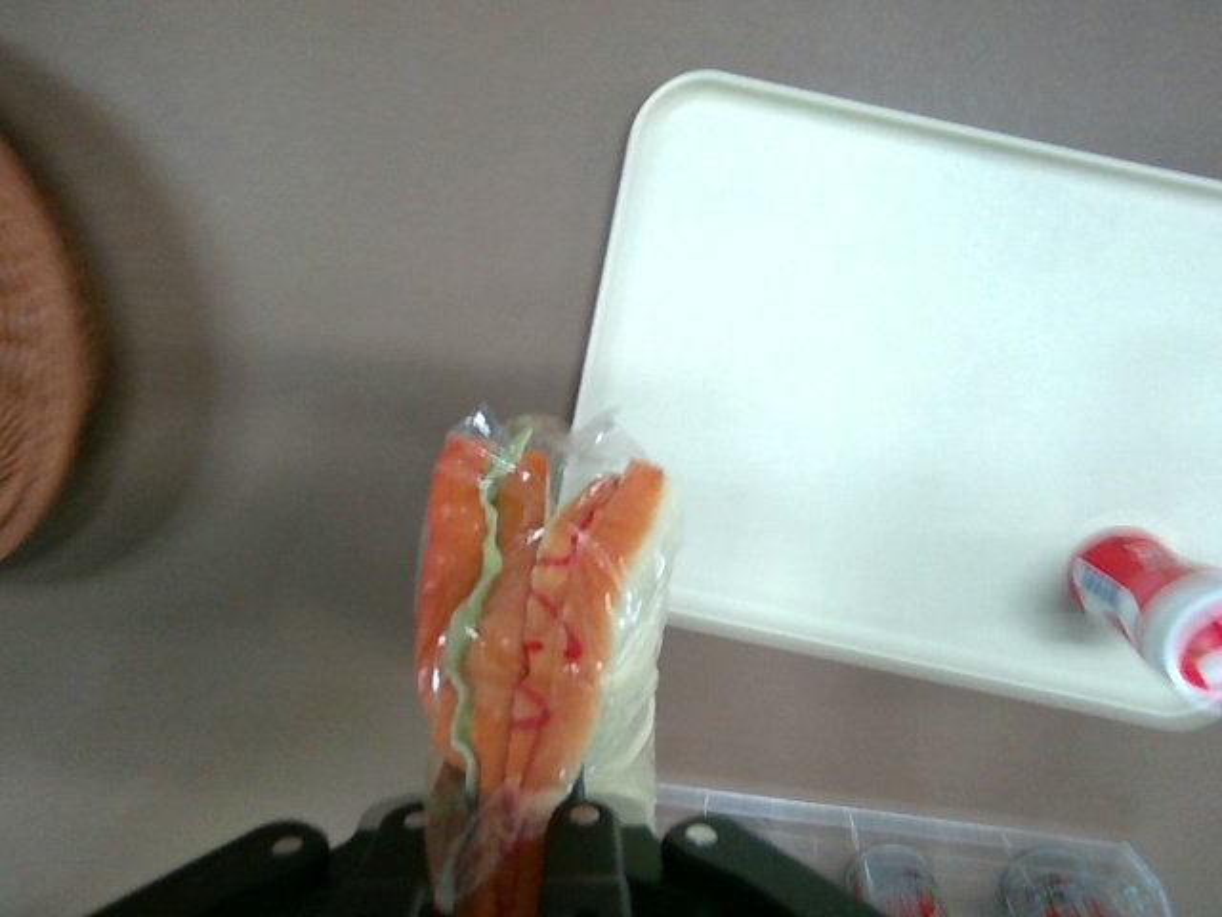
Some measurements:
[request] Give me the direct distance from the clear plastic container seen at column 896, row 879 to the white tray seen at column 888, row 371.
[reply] 301 mm.
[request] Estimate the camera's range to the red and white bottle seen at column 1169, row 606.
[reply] 329 mm.
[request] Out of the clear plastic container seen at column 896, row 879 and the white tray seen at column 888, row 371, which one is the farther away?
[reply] The clear plastic container.
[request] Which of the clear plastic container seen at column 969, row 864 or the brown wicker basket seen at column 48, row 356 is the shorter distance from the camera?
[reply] The brown wicker basket.
